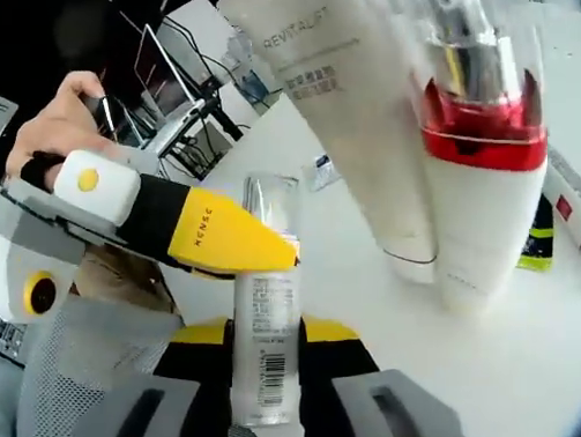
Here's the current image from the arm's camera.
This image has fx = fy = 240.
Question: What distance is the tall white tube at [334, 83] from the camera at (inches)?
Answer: 2.7

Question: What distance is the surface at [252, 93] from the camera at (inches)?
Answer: 137.4

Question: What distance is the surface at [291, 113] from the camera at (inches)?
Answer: 18.5

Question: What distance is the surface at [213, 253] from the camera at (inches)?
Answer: 3.1

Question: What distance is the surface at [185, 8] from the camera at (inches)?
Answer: 107.3

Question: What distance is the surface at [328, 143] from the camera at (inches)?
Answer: 3.7

